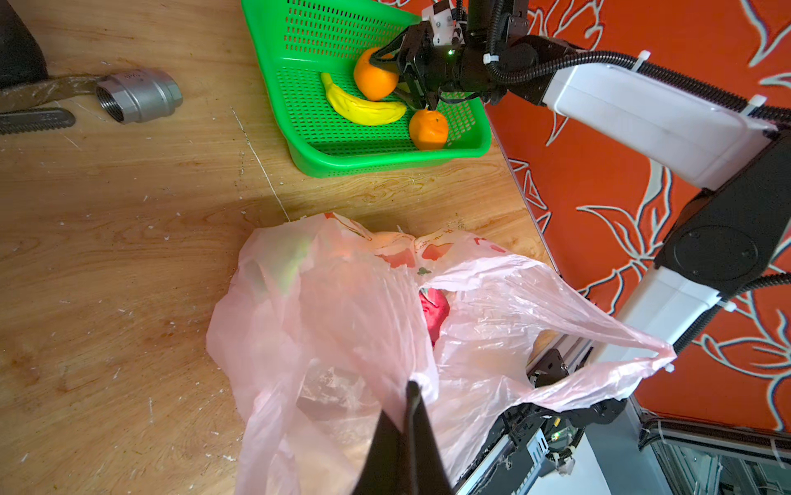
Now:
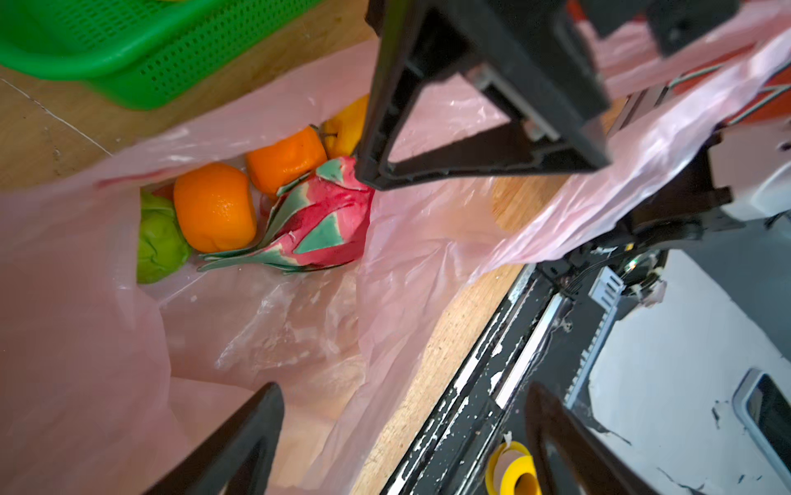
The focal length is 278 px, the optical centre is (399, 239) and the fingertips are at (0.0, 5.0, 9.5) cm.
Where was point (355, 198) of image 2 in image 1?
[433, 312]
